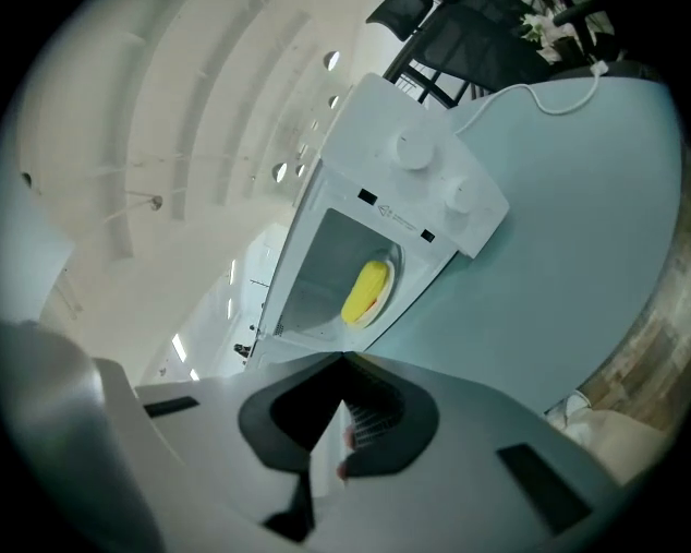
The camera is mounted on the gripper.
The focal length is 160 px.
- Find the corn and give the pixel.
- (x=364, y=290)
